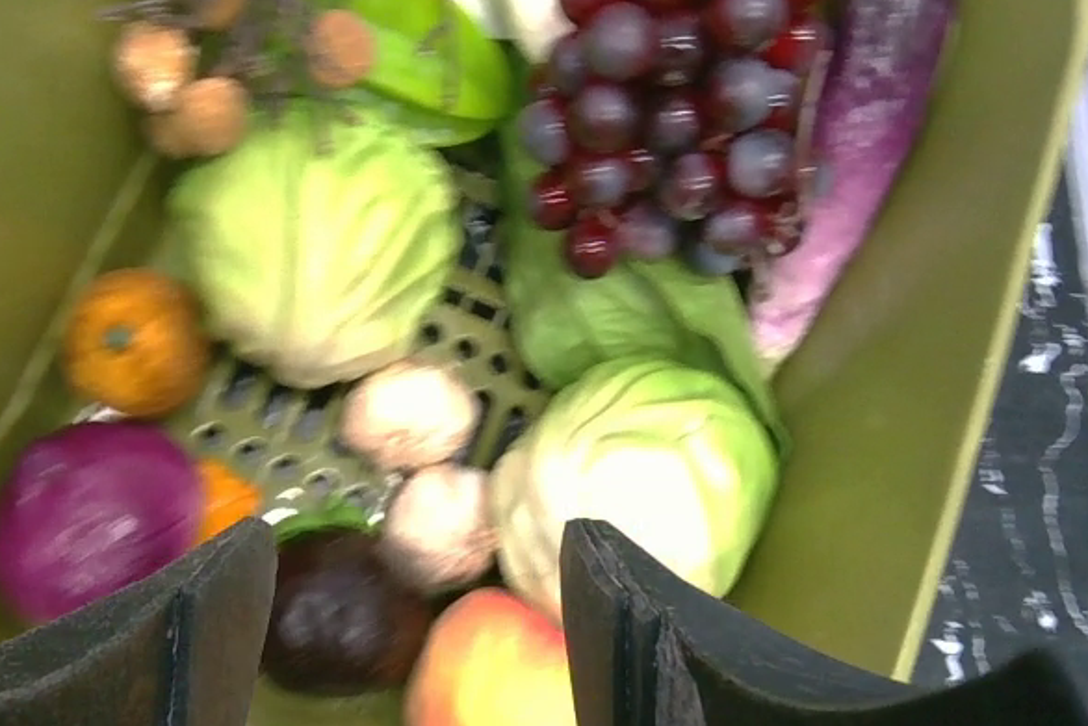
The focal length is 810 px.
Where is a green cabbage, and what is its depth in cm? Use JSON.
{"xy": [312, 218], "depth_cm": 24.9}
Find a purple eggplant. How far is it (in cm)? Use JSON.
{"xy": [871, 112], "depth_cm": 26.7}
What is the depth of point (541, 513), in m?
0.26
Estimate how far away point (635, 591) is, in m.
0.10
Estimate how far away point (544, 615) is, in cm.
27.2
